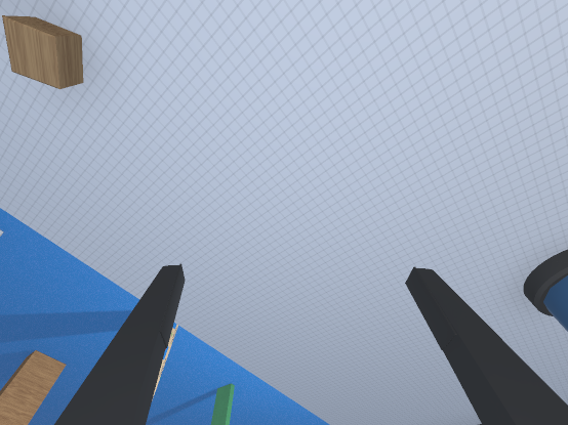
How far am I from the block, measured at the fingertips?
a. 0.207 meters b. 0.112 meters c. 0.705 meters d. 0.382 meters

a.

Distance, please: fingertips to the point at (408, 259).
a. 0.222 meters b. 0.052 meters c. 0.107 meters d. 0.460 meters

a.

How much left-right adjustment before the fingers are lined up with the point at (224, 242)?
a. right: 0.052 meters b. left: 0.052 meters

b.

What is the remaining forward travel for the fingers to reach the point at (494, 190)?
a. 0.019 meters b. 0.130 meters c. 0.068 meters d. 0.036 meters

b.

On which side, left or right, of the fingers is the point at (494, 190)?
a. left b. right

b.

